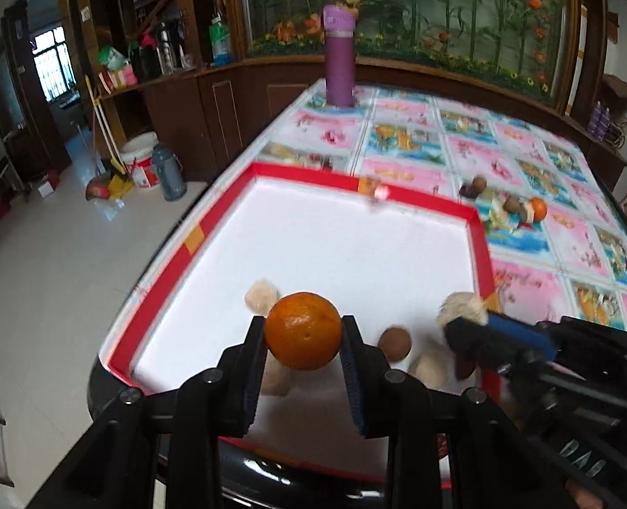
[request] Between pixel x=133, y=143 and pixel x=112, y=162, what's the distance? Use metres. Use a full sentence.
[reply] A straight line from pixel x=133, y=143 to pixel x=112, y=162 would be 0.28 m long.
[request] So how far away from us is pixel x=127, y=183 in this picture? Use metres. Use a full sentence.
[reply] The depth of pixel x=127, y=183 is 1.63 m.
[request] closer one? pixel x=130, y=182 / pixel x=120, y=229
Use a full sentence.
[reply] Between pixel x=120, y=229 and pixel x=130, y=182, the nearer to the camera turns out to be pixel x=120, y=229.
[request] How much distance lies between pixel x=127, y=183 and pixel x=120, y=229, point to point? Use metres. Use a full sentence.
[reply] Going straight from pixel x=127, y=183 to pixel x=120, y=229 covers 0.47 m.
